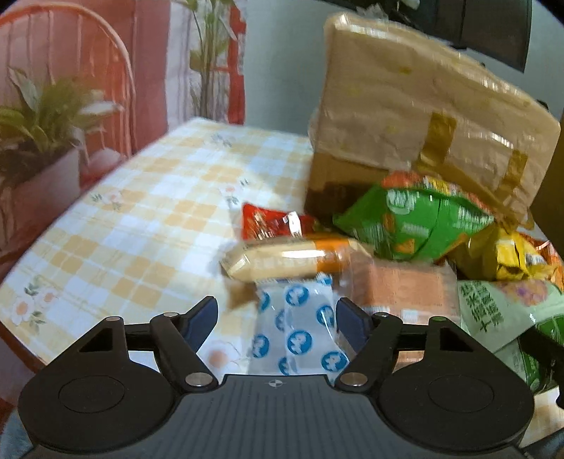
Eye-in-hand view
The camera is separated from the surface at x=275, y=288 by 7.5 in.
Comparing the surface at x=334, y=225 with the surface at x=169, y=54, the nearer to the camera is the surface at x=334, y=225.
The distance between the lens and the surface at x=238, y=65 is 27.3 in.
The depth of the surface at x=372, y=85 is 7.6 in.
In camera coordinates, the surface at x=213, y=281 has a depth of 8.9 in.
